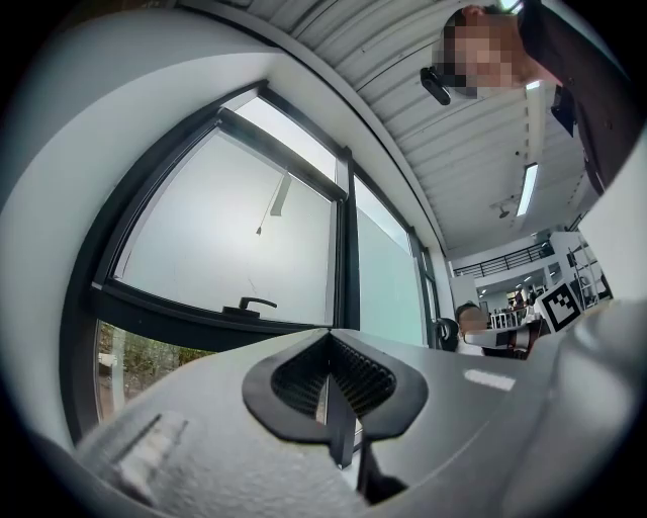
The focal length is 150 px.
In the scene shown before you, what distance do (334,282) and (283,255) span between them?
268 millimetres

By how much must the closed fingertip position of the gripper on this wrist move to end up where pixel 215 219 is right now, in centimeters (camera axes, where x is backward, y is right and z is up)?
(-34.5, -38.4, 17.3)

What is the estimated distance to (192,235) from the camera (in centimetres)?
38.9

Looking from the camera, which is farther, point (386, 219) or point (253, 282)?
point (386, 219)

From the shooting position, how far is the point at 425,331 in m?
1.626

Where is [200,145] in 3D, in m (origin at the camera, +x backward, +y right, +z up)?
(-0.424, -0.489, 0.429)

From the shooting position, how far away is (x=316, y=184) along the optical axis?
82.8cm

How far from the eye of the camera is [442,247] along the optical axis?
3.075m

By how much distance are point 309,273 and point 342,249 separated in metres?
0.213

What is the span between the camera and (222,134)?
20.49 inches

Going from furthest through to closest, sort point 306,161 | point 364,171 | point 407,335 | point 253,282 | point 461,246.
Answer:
point 461,246, point 364,171, point 407,335, point 306,161, point 253,282

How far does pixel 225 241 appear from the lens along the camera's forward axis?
0.464 meters

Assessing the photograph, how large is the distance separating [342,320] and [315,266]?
0.274 meters

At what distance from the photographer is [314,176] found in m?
0.787

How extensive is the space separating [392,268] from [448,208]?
6.403 ft

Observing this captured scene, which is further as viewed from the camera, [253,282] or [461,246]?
[461,246]

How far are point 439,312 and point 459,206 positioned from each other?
6.344ft

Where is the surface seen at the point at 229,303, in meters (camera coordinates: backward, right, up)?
(-0.418, -0.295, -0.153)

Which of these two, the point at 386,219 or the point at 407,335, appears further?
the point at 386,219

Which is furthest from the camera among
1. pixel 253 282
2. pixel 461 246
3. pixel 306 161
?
pixel 461 246

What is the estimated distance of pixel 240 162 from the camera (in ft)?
1.868

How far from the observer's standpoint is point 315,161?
1058 millimetres

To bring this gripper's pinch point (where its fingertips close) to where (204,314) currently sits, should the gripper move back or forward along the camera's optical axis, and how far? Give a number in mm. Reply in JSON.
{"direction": "forward", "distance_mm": 206}

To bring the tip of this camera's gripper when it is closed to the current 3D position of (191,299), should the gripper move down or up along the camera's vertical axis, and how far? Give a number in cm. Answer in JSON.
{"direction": "down", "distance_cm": 7.8}

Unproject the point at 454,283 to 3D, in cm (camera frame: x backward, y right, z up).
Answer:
(-228.5, 237.7, -55.2)

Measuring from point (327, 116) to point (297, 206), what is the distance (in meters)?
0.952

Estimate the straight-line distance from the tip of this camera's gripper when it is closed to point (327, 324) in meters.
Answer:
0.590
